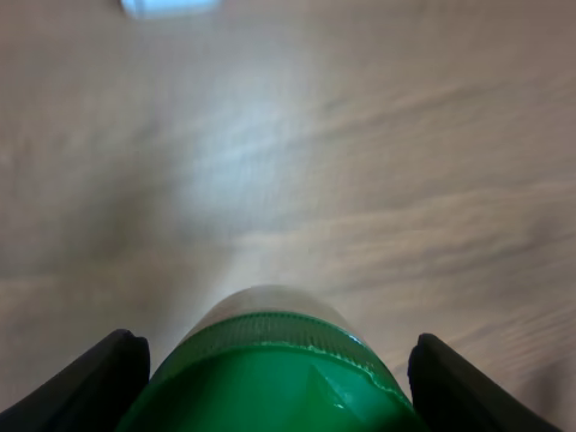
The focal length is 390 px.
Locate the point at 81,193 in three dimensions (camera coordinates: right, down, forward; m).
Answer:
(-0.192, -0.021, 0.352)

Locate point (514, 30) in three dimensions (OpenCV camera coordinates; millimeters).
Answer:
(258, -212, 453)

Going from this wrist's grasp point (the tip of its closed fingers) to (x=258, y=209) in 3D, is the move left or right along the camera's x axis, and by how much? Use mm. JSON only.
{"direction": "left", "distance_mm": 25}

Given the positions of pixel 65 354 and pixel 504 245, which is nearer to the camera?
pixel 65 354

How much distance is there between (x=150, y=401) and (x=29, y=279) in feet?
1.155

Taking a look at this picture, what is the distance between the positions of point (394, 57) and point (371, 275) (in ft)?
0.773

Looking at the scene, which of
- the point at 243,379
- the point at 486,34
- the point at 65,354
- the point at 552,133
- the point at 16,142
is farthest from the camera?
the point at 552,133

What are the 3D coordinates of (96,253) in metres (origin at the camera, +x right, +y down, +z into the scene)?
(-0.180, 0.036, 0.359)

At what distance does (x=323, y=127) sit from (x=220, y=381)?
361mm

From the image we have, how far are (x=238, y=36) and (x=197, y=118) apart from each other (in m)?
0.089

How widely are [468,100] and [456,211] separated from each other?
126mm

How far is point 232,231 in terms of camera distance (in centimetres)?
38.9

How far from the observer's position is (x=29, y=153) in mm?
339

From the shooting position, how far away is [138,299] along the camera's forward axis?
37.2 centimetres

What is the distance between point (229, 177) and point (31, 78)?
0.644 feet

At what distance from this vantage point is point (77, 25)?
0.342 meters

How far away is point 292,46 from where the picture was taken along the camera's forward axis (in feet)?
1.282

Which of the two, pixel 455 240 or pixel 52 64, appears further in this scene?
pixel 455 240

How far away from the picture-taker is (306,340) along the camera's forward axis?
75mm

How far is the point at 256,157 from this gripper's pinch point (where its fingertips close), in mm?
310

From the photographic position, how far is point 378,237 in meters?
0.430

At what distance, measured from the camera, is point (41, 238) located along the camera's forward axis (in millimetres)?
346

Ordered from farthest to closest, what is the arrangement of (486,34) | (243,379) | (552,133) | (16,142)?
(552,133), (486,34), (16,142), (243,379)

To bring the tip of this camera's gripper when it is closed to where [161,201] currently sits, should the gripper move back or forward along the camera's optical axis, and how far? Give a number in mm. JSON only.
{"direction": "forward", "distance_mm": 275}

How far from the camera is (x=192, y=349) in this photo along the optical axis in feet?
0.244

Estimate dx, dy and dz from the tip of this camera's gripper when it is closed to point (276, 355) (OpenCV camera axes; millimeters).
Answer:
(3, -9, -25)
